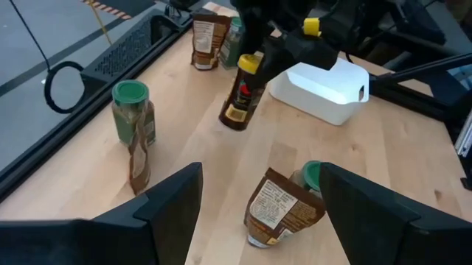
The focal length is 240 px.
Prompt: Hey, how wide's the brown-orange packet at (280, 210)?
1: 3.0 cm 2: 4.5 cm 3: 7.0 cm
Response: 3

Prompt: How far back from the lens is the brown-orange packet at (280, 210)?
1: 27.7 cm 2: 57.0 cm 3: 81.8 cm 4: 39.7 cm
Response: 1

